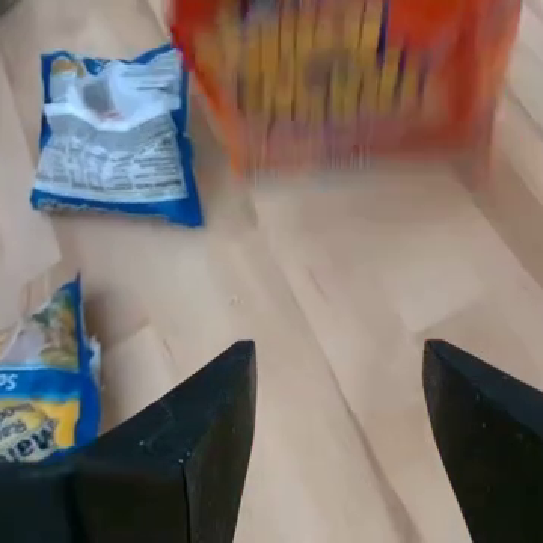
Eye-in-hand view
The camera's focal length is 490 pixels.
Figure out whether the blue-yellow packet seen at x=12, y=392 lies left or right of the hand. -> With respect to the fingers, the blue-yellow packet seen at x=12, y=392 is located on the left.
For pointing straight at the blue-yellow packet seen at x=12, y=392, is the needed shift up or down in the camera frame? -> In my own camera frame, to point at the blue-yellow packet seen at x=12, y=392 I have to go down.
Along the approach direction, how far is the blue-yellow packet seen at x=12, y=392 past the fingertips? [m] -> The along-axis distance from the fingertips to the blue-yellow packet seen at x=12, y=392 works out to 0.139 metres.
